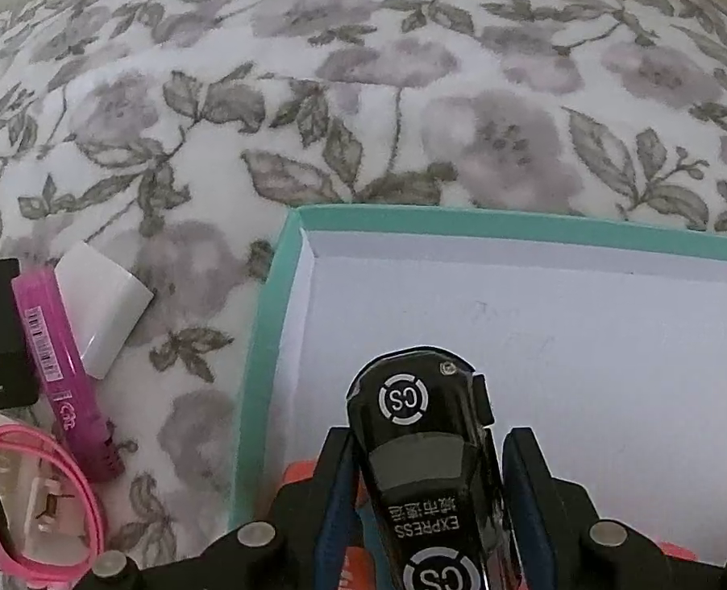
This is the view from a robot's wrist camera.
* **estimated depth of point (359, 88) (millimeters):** 228
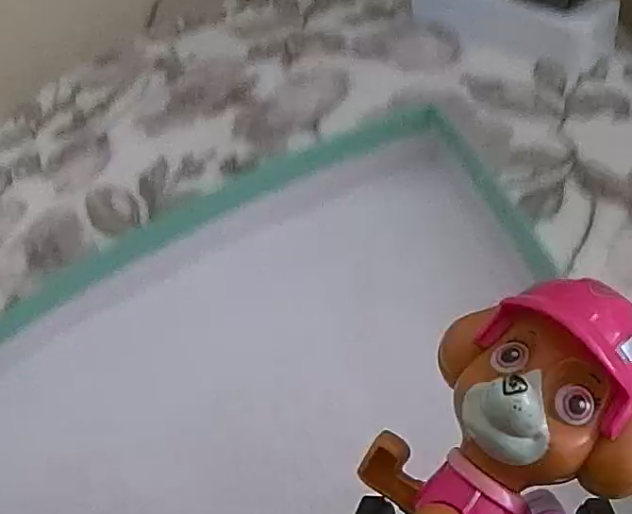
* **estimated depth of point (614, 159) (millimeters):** 235
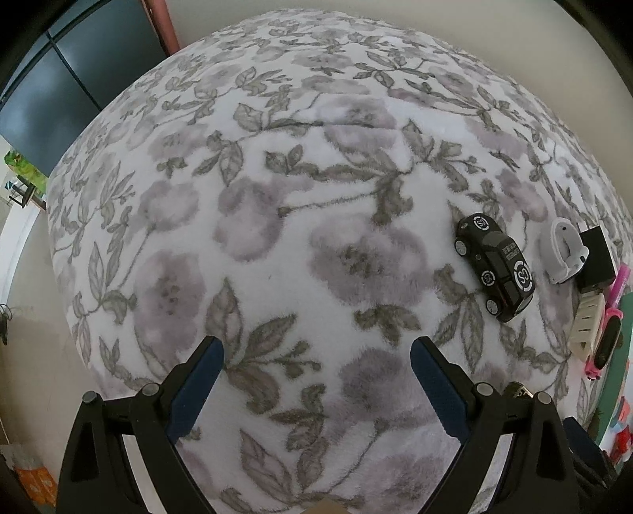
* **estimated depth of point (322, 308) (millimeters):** 136
